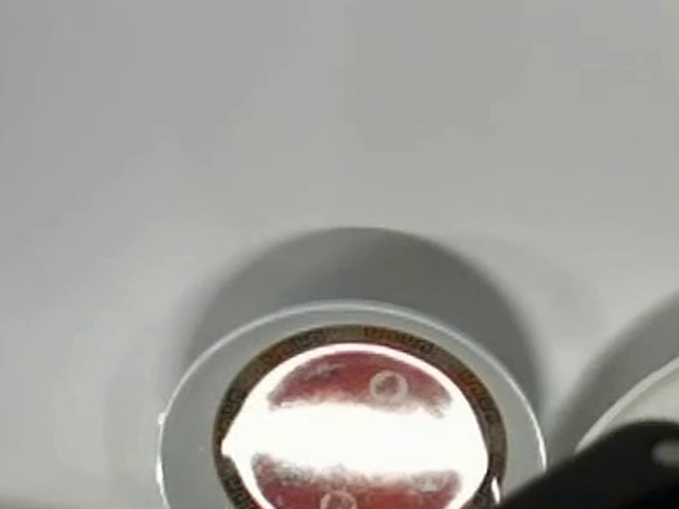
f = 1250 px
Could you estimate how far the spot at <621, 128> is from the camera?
About 0.265 m
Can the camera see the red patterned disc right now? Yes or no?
Yes
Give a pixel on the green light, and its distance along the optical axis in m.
Not visible
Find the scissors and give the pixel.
Scissors not found
